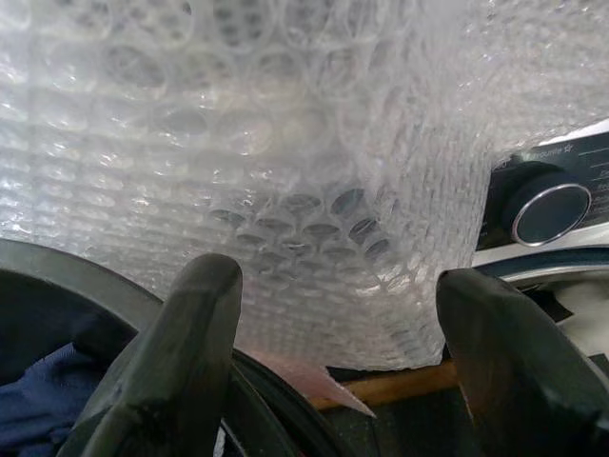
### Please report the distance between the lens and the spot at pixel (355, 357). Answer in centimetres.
19 cm

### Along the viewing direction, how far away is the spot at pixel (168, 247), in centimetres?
12 cm

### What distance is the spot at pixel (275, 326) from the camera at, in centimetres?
16 cm

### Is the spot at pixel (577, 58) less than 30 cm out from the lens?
yes

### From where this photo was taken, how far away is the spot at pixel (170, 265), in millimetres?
124 mm

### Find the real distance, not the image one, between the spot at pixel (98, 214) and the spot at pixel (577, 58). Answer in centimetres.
17 cm

